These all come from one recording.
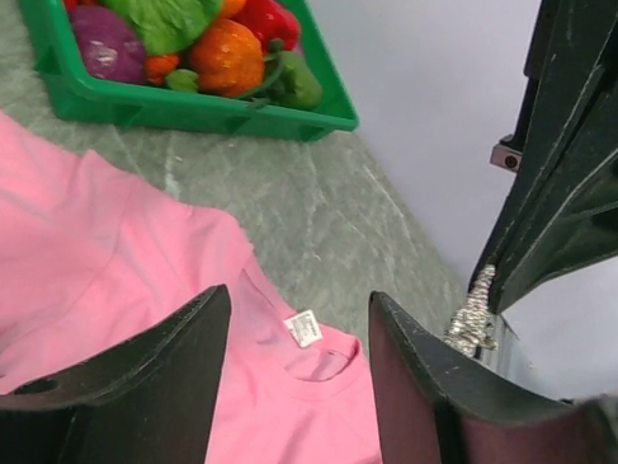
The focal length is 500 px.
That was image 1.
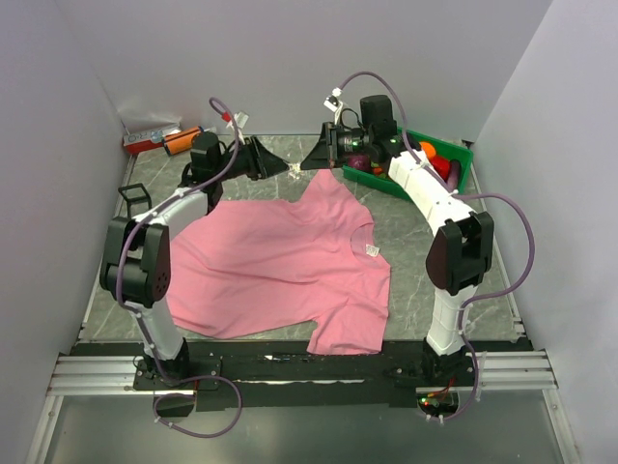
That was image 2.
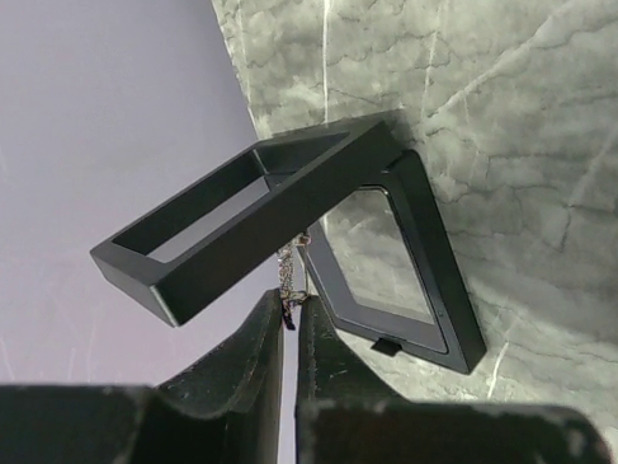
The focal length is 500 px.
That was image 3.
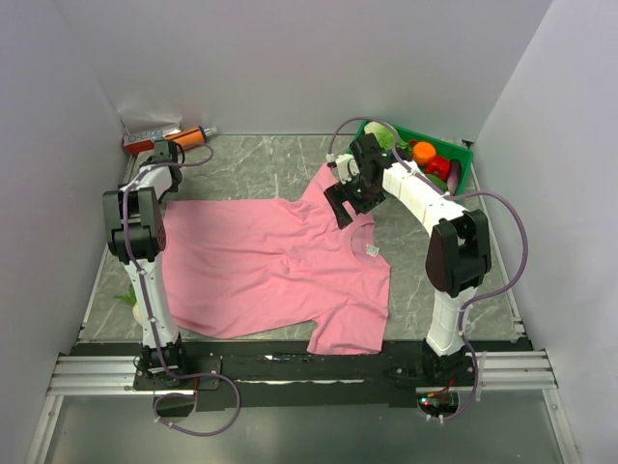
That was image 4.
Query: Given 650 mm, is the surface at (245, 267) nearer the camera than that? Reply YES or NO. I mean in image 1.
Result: YES
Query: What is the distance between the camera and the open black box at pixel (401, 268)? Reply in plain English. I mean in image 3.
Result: Looks like 160 mm.
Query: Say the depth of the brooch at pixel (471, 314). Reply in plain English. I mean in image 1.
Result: Its depth is about 148 mm.
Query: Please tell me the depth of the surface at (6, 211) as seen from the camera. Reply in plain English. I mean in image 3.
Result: Depth: 180 mm.
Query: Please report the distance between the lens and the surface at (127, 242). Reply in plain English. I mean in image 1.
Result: 383 mm, roughly.
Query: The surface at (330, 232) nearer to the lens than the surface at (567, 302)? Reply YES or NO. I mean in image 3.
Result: NO
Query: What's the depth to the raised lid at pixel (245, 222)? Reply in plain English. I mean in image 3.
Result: Estimated at 107 mm.
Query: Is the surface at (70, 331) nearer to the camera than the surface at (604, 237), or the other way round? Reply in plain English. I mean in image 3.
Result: The surface at (604, 237) is in front.
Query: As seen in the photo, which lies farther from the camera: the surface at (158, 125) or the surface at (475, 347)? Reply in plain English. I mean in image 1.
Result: the surface at (158, 125)
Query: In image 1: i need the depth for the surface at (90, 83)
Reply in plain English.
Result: Looks like 345 mm.
